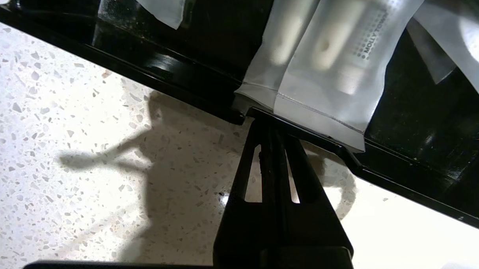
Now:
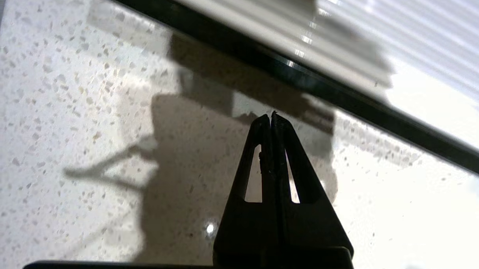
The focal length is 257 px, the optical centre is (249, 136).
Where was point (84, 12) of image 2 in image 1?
out of view
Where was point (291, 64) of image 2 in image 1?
moved
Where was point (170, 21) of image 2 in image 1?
moved
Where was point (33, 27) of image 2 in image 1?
out of view
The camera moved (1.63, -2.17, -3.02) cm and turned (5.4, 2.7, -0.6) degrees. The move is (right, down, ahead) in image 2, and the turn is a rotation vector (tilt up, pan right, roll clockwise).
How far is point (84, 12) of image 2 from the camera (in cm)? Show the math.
In image 1: out of view, so can't triangulate
Depth ≈ 14.8 cm
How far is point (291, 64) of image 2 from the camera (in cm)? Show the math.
In image 1: it moved, so can't triangulate
Depth ≈ 9.1 cm
